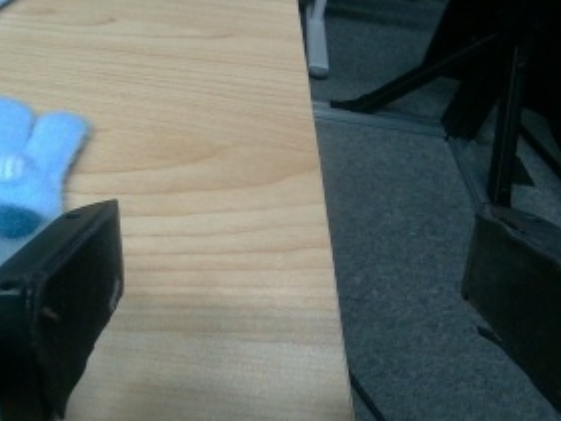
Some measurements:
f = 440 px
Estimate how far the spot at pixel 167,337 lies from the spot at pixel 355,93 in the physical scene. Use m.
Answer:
1.354 metres or so.
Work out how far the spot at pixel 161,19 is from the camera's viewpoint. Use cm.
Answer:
It's 24.2 centimetres away.
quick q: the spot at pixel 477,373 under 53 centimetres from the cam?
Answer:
No.
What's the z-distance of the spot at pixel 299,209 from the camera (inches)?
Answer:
Around 6.4 inches.
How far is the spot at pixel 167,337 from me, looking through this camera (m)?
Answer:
Looks like 0.120 metres.
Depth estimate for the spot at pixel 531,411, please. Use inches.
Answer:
I'd say 31.8 inches.
